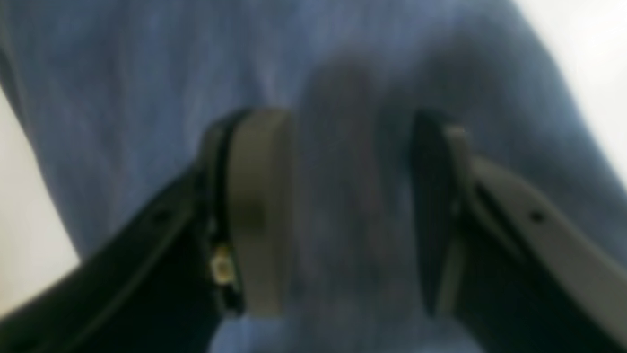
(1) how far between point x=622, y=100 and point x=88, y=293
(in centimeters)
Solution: 16.6 cm
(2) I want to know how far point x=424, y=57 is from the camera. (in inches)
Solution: 5.8 in
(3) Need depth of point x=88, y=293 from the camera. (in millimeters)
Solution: 68 mm
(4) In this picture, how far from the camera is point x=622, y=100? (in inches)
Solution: 6.2 in
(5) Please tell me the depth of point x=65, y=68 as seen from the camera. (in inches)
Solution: 7.2 in
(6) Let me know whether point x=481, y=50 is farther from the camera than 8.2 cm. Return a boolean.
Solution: True
